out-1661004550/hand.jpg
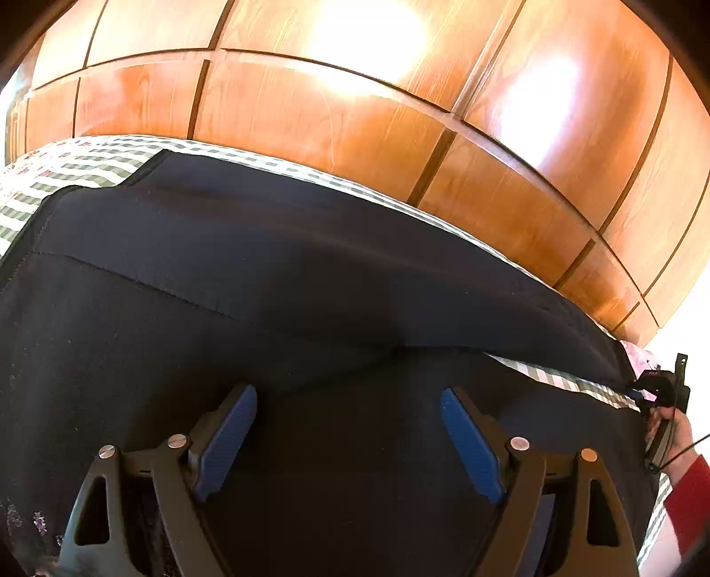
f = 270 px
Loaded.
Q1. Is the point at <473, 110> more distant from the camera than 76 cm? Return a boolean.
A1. false

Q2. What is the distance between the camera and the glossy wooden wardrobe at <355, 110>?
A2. approx. 32.6 cm

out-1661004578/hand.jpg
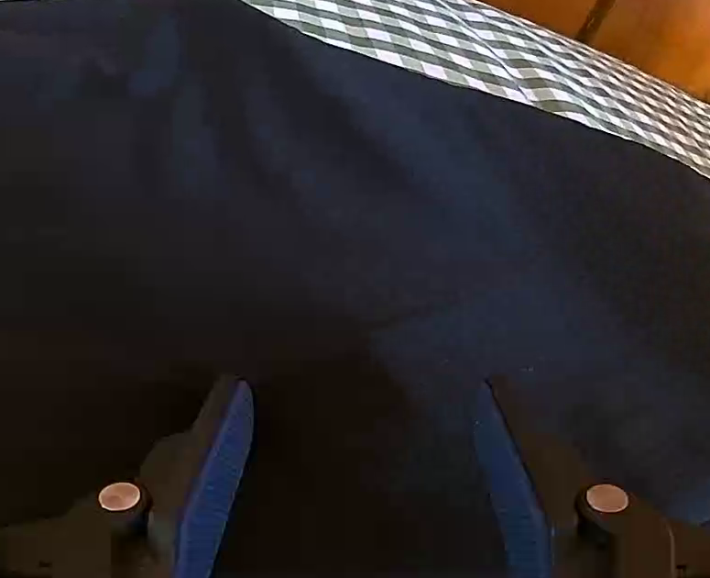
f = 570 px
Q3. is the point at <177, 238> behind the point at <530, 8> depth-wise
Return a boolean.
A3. false

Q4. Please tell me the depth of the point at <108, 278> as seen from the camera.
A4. approx. 14.6 cm

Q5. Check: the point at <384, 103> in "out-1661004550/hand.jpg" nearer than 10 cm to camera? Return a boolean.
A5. false

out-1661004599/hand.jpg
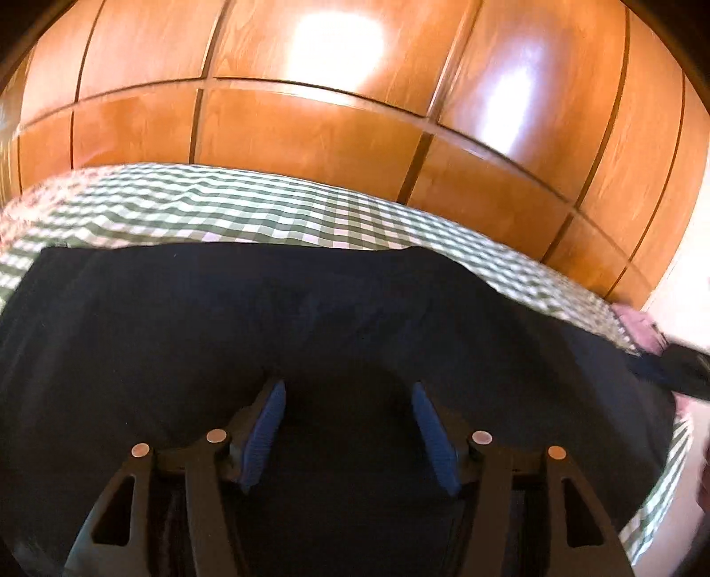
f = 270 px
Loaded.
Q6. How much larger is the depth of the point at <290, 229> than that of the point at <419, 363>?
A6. approx. 11.2 cm

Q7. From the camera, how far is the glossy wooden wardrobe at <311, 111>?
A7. approx. 35.4 cm

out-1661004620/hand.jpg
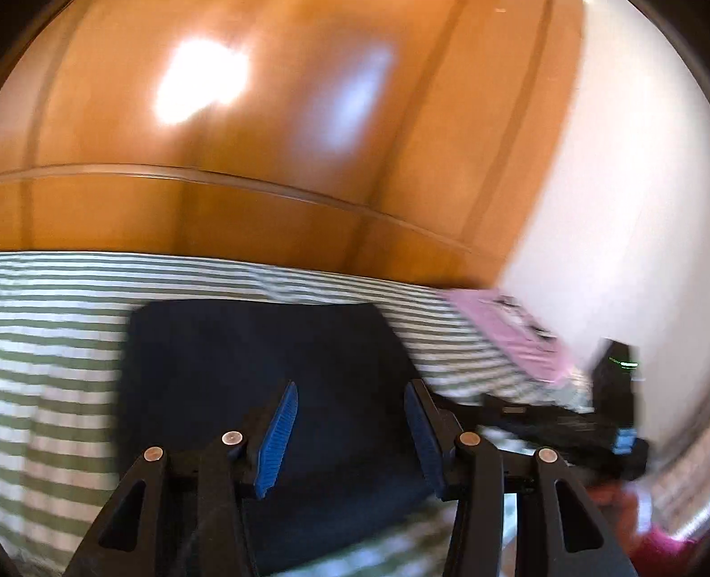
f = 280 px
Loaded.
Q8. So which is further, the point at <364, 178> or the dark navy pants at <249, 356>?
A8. the point at <364, 178>

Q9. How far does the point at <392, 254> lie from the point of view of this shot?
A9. approx. 67.2 cm

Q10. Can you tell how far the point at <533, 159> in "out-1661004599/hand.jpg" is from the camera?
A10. approx. 38.6 cm

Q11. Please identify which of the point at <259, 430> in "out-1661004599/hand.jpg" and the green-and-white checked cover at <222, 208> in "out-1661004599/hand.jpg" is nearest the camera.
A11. the point at <259, 430> in "out-1661004599/hand.jpg"

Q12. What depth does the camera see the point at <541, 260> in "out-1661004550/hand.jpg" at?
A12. approx. 47.0 cm

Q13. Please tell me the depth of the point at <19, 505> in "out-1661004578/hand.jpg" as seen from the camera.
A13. approx. 10.1 cm

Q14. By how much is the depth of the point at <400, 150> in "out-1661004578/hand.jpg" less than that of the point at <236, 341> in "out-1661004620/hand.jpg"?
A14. 7.7 cm

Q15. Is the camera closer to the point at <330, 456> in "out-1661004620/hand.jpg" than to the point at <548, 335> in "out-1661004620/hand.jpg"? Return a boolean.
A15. true

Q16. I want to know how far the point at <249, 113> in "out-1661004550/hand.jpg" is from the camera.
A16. approx. 32.2 cm

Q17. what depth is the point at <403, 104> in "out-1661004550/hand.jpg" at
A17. approx. 31.6 cm

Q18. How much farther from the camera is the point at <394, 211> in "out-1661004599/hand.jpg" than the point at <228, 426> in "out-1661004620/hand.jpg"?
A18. 16.7 cm

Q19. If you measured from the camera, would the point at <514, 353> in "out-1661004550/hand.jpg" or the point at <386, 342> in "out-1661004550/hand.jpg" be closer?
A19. the point at <386, 342> in "out-1661004550/hand.jpg"

